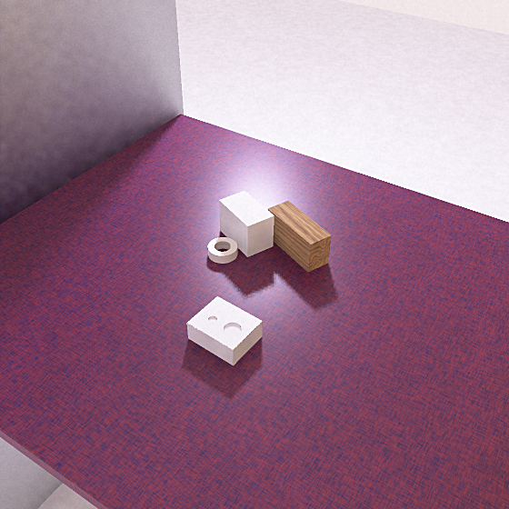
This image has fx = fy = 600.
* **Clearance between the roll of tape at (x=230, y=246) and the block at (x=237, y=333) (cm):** 12.9
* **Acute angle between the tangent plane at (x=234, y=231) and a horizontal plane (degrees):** 90
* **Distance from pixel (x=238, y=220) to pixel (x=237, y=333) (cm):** 25.8
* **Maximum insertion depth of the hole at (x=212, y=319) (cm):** 0.3
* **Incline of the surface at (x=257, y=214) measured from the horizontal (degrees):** 0
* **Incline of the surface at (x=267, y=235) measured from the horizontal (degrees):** 90
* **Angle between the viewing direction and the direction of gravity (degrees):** 50
